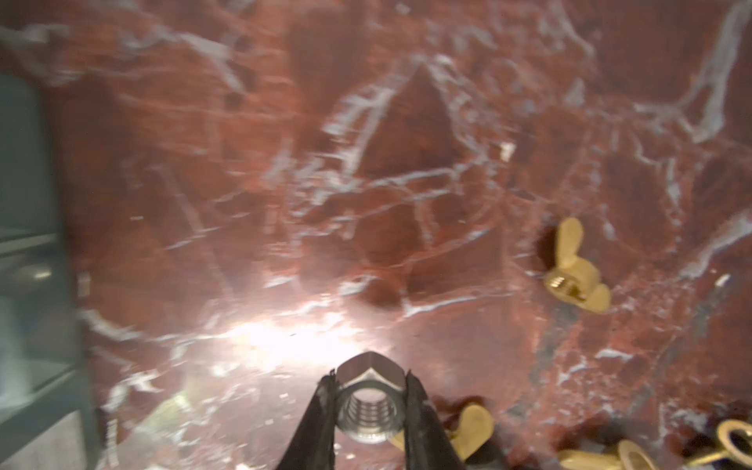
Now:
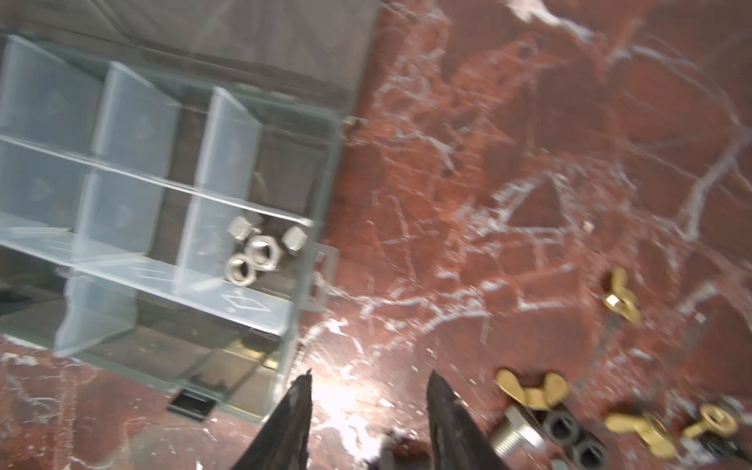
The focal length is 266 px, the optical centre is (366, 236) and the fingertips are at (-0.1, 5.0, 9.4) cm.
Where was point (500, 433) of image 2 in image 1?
out of view
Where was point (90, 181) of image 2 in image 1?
out of view
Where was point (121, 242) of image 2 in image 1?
out of view
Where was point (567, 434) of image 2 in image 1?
out of view
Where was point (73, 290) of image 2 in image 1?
out of view
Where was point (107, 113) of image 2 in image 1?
out of view
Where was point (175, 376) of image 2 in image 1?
out of view
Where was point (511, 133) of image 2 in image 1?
out of view
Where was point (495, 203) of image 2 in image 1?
[331, 141]
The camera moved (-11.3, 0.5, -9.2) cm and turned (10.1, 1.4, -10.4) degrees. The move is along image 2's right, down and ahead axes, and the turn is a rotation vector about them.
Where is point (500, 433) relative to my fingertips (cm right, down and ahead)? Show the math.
In image 1: out of view, so can't triangulate
Depth ~ 20.1 cm
Right of the camera ~ 10.2 cm
Down from the camera ~ 13.9 cm
Offset = (right, down, depth) - fingertips = (10.2, 13.9, 20.1) - (-0.1, 5.0, 9.4) = (10.3, 8.9, 10.7) cm
Would the fingertips close on that exact spot? no
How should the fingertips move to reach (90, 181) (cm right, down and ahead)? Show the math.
In image 1: out of view, so can't triangulate
Depth ~ 17.2 cm
Right of the camera ~ -17.9 cm
Down from the camera ~ -3.4 cm
Offset = (right, down, depth) - fingertips = (-17.9, -3.4, 17.2) - (-0.1, 5.0, 9.4) = (-17.8, -8.4, 7.8) cm
Would the fingertips close on that exact spot? no
